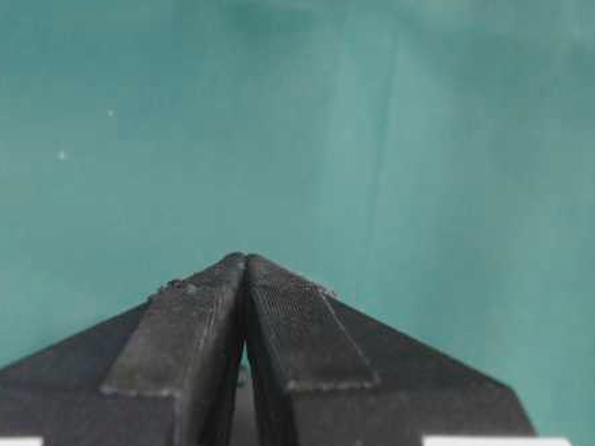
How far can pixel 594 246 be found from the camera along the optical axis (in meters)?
0.349

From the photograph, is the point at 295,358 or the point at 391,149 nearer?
the point at 295,358

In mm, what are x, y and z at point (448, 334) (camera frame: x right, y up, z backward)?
(59, -44, -341)

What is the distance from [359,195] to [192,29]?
0.089 m

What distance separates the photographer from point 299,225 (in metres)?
0.329

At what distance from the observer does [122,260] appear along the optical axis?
317 mm

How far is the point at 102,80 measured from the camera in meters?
0.315

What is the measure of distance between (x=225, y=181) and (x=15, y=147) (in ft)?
0.257

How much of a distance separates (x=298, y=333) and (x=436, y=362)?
0.044 ft

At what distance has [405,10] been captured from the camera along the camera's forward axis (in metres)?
0.336

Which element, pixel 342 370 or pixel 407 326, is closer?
pixel 342 370

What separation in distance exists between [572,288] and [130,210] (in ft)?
0.579

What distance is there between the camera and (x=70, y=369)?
6.7 centimetres

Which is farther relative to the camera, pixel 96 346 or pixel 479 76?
pixel 479 76

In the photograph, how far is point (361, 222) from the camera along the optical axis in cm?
33.2

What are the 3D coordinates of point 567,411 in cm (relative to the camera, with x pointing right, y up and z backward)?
(10.8, -7.6, -35.2)

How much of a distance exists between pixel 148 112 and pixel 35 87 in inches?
1.65

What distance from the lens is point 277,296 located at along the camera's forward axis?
0.310ft

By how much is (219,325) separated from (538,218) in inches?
10.84

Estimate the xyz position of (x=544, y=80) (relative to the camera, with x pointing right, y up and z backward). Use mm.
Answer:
(96, 56, -345)

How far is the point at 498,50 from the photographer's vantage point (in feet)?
1.123
